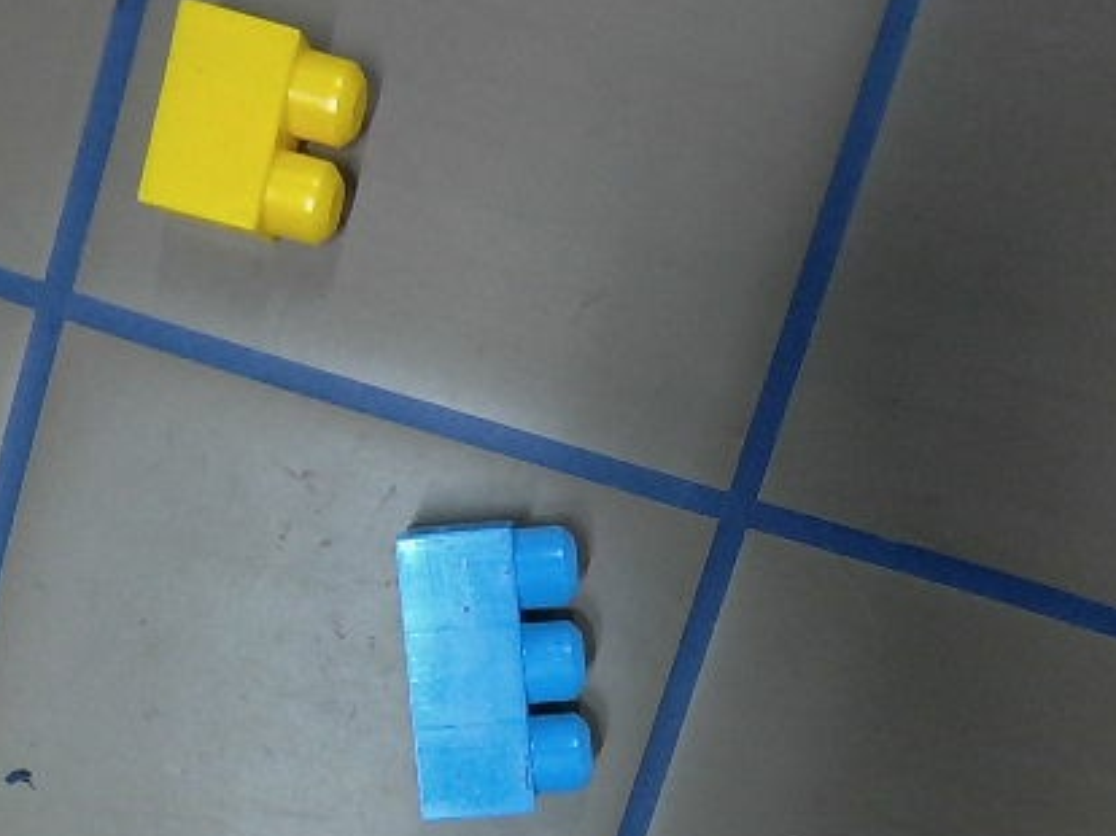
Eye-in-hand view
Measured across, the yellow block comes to 6 centimeters.
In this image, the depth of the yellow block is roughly 38 centimeters.
